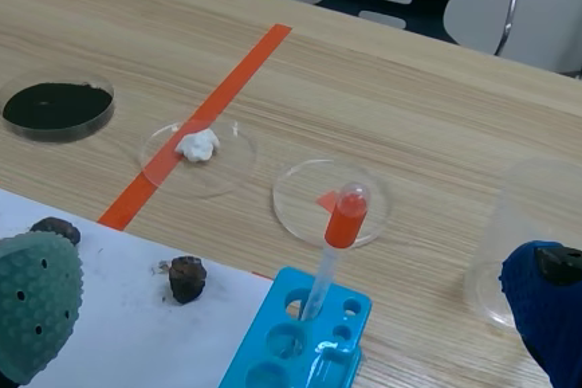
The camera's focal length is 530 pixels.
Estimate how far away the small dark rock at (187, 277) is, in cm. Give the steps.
Real size: about 2.8 cm
Edge pixels: (185, 256), (190, 300)
Size in pixels = sqrt((190 - 185)^2 + (300 - 256)^2) = 44 px
Distance from the camera = focal length * real size / size in pixels = 530 * 2.8 / 44 = 33.7 cm
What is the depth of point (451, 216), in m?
0.417
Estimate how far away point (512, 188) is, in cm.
32.7
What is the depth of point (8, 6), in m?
0.525
